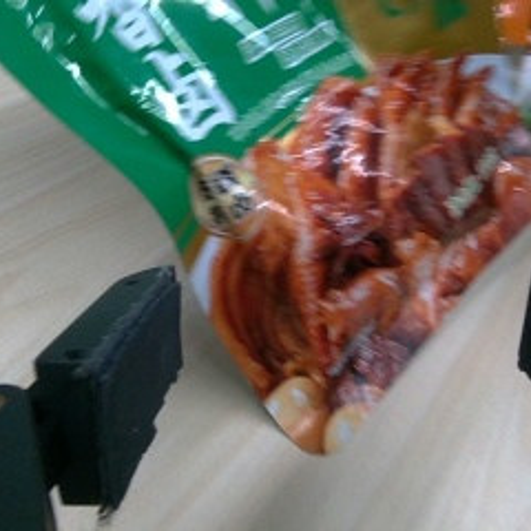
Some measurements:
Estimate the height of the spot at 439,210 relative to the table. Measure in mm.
44 mm
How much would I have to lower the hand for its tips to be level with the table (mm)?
69 mm
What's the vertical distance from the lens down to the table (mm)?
160 mm
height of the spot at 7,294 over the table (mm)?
0 mm
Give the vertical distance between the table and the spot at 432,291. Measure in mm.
23 mm
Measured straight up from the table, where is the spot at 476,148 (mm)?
56 mm
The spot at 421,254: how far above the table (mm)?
35 mm
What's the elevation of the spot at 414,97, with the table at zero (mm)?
72 mm
